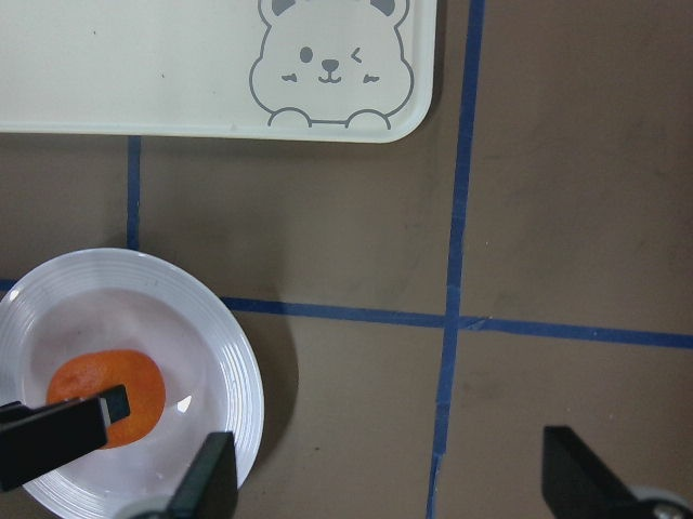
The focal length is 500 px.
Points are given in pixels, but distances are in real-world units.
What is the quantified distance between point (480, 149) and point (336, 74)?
0.114 m

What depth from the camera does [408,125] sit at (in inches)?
13.69

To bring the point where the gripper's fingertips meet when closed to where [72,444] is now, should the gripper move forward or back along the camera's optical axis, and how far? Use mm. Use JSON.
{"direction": "forward", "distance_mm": 111}

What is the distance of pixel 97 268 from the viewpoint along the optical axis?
14.03 inches

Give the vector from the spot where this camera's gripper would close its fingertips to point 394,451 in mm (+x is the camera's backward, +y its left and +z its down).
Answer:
(-221, -21, 89)

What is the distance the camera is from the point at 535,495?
14.65 inches

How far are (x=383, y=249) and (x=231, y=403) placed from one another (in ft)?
0.516

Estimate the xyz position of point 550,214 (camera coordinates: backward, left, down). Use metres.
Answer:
(-0.347, -0.137, -0.029)

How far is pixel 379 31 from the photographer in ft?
1.129

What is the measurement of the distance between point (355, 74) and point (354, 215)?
0.324 ft

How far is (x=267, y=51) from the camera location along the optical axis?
35.4 centimetres

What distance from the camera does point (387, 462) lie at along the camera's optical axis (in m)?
0.382

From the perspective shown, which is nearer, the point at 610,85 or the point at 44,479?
the point at 610,85

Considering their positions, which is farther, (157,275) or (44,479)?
(44,479)

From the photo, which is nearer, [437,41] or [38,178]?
[437,41]

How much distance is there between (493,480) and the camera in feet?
1.228

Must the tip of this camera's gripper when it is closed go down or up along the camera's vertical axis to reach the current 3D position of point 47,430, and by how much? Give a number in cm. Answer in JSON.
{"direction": "down", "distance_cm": 3.1}

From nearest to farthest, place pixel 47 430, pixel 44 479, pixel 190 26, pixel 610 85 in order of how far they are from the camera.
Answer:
pixel 47 430, pixel 610 85, pixel 190 26, pixel 44 479

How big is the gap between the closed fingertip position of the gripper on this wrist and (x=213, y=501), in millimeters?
58

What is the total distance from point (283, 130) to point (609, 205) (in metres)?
0.233

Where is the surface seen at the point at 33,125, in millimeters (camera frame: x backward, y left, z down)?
(-380, 244, -99)

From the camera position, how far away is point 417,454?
379 mm

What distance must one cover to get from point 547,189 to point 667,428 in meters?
0.192

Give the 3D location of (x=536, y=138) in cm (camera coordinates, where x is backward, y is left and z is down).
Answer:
(-34.2, -12.5, -8.0)

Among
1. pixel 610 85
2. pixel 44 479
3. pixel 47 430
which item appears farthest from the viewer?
pixel 44 479

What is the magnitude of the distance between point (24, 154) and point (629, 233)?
1.478 ft

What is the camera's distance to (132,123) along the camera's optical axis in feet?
1.219
